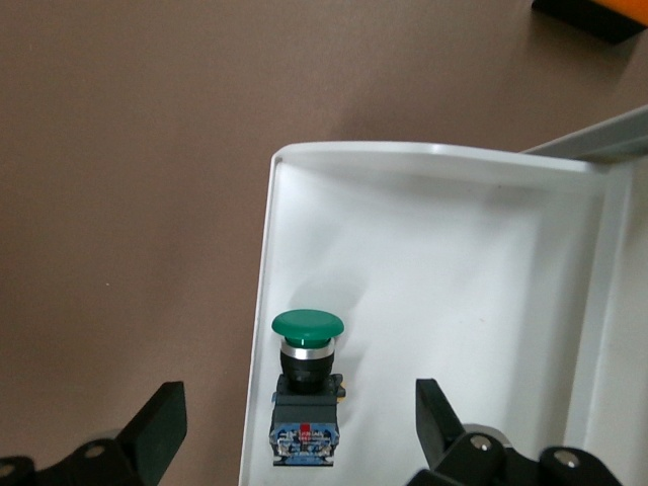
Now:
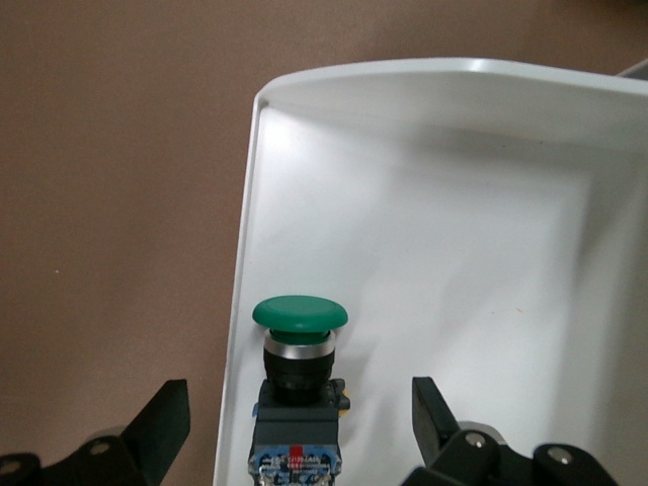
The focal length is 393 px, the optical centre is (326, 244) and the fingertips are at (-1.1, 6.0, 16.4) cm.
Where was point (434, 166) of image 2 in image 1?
[414, 208]
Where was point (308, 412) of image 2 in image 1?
[314, 398]
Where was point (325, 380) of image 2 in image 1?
[327, 374]
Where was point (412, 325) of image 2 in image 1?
[396, 332]
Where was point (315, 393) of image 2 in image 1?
[319, 384]
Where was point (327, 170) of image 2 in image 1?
[330, 212]
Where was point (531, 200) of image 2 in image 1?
[491, 232]
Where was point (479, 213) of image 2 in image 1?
[449, 243]
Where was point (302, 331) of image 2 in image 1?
[309, 339]
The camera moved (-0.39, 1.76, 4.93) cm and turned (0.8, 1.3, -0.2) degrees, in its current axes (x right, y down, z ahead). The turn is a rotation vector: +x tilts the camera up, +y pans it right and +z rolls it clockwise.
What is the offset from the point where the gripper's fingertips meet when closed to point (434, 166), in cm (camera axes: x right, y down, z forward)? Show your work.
Same point in image 1: (414, 208)
Lens distortion: small
With the camera's turn undone = (414, 208) rotated by (-0.8, -1.3, 0.2) degrees = (405, 214)
Parallax in y = 214 − 166 = 48 px
Pixels from centre = 214 − 244 = -30 px
Depth = (focal length × move down − pixels from centre × move ahead) ÷ parallax = (393 × 1.76 − (-30) × 4.93) ÷ 48 = (691.68 − (-147.9)) ÷ 48 = 839.58 ÷ 48 = 17.5 cm
Right of the camera = (x − centre x) × depth ÷ focal length = (434 − 326) × 17.5 ÷ 393 = 4.8 cm
Down from the camera = (y − centre y) × depth ÷ focal length = (166 − 244) × 17.5 ÷ 393 = -3.5 cm
Offset = (right, down, depth) − fingertips = (4.8, -3.5, 17.5) − (-1.1, 6.0, 16.4) = (5.9, -9.5, 1.1) cm
Between the fingers? no
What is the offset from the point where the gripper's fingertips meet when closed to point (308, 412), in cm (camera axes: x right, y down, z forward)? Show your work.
Same point in image 1: (314, 398)
Lens distortion: small
With the camera's turn undone = (314, 398) rotated by (-0.8, -1.3, 0.2) degrees = (304, 404)
Parallax in y = 404 − 412 = -8 px, too small to triangulate
Depth ≈ 15.2 cm
Right of the camera = (x − centre x) × depth ÷ focal length = (308 − 326) × 15.2 ÷ 393 = -0.7 cm
Down from the camera = (y − centre y) × depth ÷ focal length = (412 − 244) × 15.2 ÷ 393 = 6.5 cm
Offset = (right, down, depth) − fingertips = (-0.7, 6.5, 15.2) − (-1.1, 6.0, 16.4) = (0.4, 0.5, -1.2) cm
Between the fingers? yes
